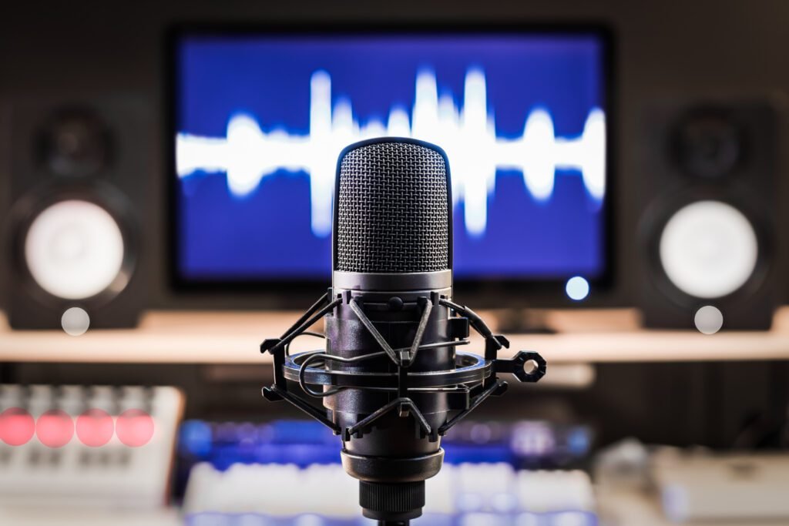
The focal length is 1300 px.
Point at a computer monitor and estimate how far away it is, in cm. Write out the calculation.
Location: (389, 89)
Edge pixels: (171, 145), (606, 145)
Span in the image = 606 − 171 = 435 px
Physical span ≈ 59.0 cm
Distance = focal length × physical span ÷ span in the image = 1300 × 59.0 ÷ 435 = 176.3 cm
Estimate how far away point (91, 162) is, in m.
1.680
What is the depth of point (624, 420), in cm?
192.2
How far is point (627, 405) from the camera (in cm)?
192.2
